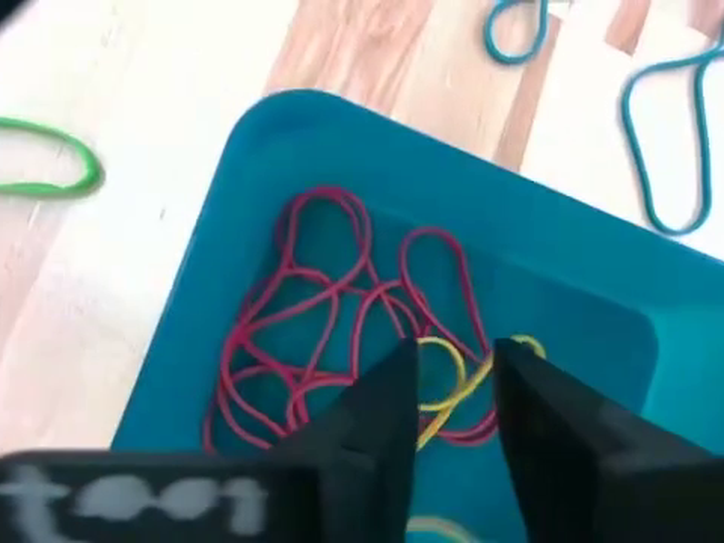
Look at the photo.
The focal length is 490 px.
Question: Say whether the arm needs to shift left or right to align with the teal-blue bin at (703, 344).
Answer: right

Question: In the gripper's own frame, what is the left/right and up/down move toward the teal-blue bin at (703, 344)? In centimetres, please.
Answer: right: 10.4 cm; down: 3.6 cm

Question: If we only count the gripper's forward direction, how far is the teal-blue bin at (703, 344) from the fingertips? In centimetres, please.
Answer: ~7.7 cm

